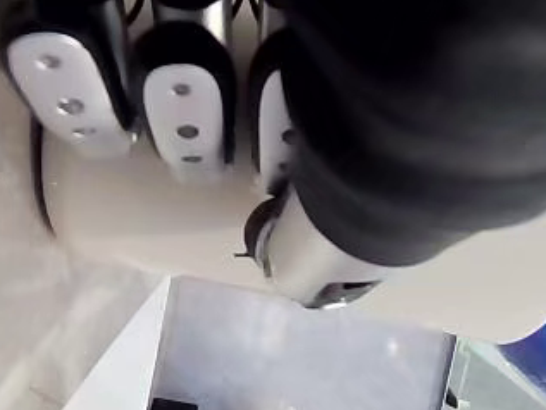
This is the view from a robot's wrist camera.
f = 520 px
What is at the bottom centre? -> A pale grey, box-like surface with dark edges
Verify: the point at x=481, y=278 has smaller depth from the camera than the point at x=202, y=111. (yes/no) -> no
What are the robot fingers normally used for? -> They are used for gripping and holding objects.
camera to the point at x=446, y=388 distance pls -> About 541mm.
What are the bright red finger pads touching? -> The pads are whitish grey, not red; they touch a cream object.
